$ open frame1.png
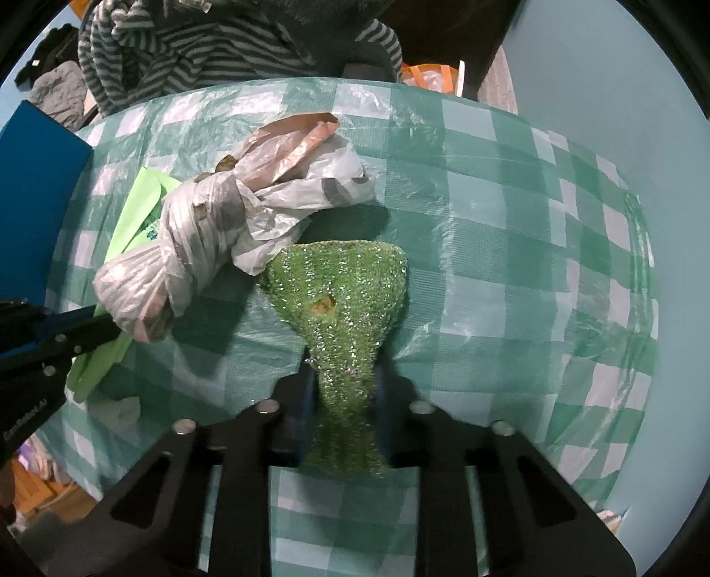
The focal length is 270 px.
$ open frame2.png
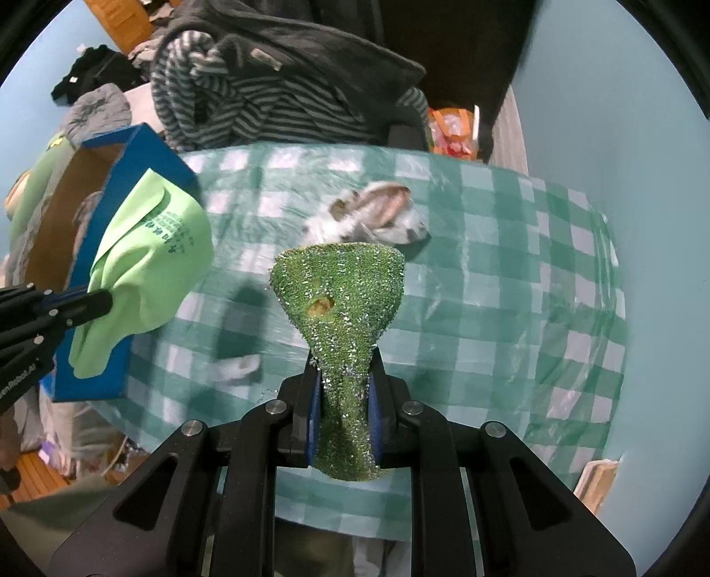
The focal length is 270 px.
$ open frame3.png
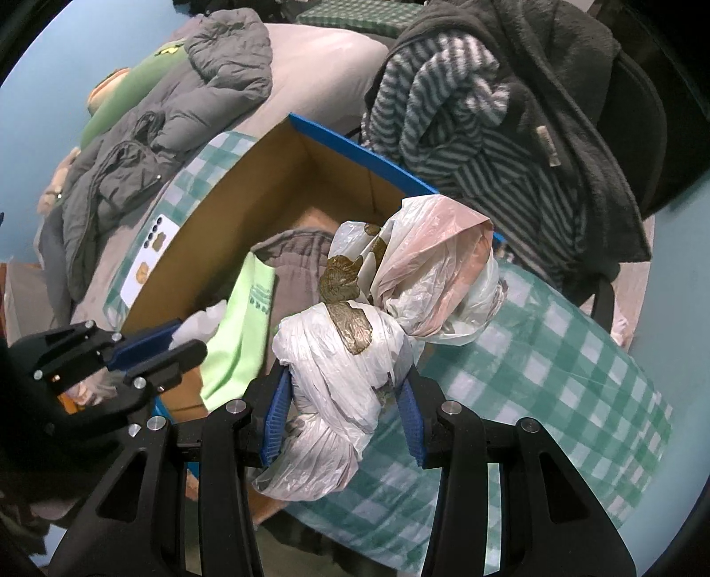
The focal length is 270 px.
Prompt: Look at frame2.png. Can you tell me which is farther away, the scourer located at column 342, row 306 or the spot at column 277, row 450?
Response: the scourer located at column 342, row 306

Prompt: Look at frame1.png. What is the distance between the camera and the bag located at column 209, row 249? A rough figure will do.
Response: roughly 10 cm

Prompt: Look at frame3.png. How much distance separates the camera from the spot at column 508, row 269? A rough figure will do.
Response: roughly 26 cm

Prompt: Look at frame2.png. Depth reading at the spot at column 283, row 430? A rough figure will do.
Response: roughly 7 cm

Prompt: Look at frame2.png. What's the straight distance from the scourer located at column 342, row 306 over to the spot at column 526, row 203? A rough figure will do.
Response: roughly 25 cm

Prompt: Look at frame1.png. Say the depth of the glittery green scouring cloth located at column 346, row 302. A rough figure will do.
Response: roughly 11 cm

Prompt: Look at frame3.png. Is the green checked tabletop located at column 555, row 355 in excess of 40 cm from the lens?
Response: no

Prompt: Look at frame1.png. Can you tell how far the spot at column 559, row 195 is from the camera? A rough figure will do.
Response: roughly 13 cm

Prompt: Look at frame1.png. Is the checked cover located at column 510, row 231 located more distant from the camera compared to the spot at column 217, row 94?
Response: no

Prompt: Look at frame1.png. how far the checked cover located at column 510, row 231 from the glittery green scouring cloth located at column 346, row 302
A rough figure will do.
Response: roughly 10 cm

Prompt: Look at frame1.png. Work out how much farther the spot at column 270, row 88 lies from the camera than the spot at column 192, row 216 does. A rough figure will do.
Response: roughly 5 cm

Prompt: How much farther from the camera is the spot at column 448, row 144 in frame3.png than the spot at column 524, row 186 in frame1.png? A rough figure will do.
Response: 25 cm

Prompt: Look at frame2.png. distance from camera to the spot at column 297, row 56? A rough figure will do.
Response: roughly 30 cm

